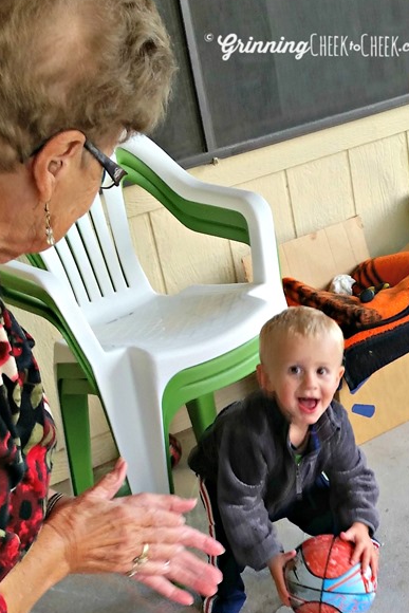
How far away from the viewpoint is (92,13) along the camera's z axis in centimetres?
113

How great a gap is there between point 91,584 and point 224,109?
1.51 m

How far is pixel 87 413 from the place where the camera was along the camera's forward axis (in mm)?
2458

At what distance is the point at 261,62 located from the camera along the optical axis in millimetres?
2814

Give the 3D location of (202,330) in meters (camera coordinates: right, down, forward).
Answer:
(-0.01, 0.06, 2.20)

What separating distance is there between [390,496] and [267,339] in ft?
2.50

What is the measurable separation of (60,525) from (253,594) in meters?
0.94

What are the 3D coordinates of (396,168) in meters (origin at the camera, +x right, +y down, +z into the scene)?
(0.73, -0.52, 3.22)

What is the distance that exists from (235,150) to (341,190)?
52 cm

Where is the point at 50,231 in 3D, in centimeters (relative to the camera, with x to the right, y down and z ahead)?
(-23, -11, 126)

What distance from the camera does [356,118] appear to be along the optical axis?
119 inches

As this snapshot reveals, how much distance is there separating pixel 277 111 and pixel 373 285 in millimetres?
692

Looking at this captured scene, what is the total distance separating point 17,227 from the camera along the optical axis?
48.3 inches

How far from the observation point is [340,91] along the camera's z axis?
2987mm

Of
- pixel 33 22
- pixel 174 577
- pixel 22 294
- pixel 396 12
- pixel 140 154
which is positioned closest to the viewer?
pixel 33 22

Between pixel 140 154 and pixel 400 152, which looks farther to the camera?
pixel 400 152

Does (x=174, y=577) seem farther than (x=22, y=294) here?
No

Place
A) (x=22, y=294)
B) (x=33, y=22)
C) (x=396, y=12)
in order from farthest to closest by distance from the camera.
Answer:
1. (x=396, y=12)
2. (x=22, y=294)
3. (x=33, y=22)

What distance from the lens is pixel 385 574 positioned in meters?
2.12

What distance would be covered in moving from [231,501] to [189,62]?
4.71 ft

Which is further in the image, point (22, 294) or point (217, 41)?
point (217, 41)

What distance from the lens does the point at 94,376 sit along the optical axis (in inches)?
80.9

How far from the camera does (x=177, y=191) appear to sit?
2529 millimetres
